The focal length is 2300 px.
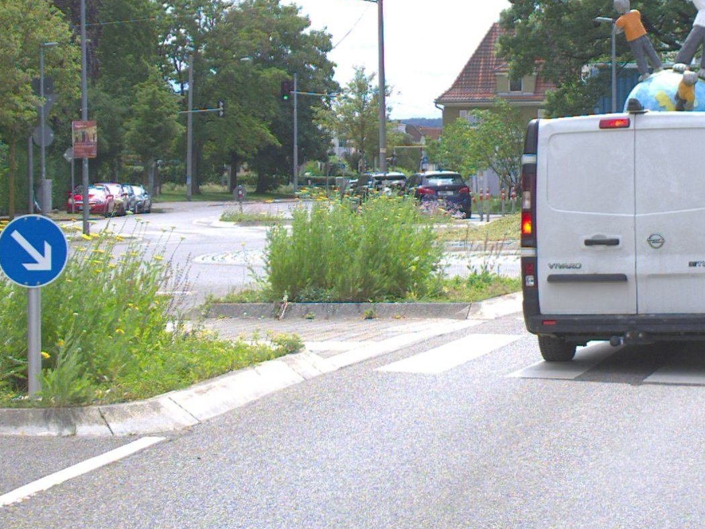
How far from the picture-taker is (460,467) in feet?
39.2

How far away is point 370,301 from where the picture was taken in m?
23.7

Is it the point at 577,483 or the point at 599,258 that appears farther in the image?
the point at 599,258

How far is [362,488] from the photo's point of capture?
11.1 meters

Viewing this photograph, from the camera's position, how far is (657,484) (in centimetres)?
1144

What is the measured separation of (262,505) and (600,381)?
6451 mm

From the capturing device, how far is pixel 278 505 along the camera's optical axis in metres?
10.5

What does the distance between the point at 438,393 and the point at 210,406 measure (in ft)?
8.09

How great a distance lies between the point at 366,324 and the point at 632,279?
19.6 ft

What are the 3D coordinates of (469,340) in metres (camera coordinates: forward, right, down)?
(20.05, 1.01, 0.66)

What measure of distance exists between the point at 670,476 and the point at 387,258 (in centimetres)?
1228

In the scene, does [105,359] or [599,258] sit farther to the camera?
[599,258]

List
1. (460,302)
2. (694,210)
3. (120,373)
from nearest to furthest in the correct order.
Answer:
1. (120,373)
2. (694,210)
3. (460,302)

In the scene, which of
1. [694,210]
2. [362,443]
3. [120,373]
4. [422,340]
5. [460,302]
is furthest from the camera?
[460,302]

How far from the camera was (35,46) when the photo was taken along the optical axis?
5394cm

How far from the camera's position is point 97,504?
34.0 feet

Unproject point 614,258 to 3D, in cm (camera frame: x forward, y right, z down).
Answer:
(1677, 191, -5)

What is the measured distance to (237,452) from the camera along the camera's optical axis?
12.3 meters

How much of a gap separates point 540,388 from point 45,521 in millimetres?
6678

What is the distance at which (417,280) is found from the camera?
24.1 metres

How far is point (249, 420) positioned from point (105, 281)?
1.48m

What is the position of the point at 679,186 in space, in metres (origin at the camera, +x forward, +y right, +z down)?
(16.62, 2.36, -0.56)

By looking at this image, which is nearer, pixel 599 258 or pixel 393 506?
pixel 393 506
